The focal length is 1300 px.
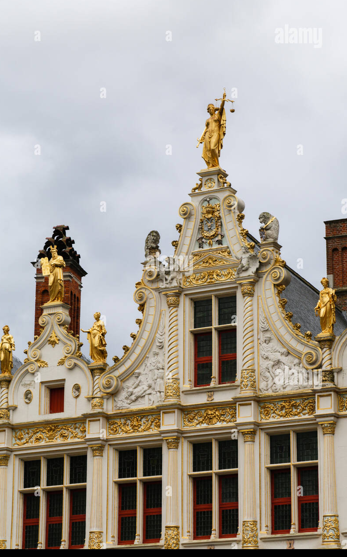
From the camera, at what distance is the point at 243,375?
121 feet

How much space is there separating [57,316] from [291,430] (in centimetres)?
916

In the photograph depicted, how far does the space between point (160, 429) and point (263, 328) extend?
164 inches

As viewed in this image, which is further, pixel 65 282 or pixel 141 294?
pixel 65 282

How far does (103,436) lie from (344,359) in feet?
25.4

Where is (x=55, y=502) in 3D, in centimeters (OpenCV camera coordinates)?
(-359, 683, 3952)

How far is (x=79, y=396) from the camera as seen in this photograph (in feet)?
130

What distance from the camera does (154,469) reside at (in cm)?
3810

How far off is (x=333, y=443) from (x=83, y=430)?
320 inches

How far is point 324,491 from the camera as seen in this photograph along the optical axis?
34.8m

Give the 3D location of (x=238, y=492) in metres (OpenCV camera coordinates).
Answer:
(1.83, 6.00, 36.42)

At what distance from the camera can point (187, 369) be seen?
3815 centimetres

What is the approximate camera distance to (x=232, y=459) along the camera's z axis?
37.0 metres

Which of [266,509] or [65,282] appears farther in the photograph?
[65,282]

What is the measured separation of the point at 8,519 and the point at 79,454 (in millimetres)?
2986

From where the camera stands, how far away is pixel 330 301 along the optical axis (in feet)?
119

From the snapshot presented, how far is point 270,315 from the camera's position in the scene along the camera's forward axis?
37348mm

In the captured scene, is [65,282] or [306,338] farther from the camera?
[65,282]

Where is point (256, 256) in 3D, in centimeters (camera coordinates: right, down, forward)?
(240, -65, 3767)

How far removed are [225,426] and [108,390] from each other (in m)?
4.19
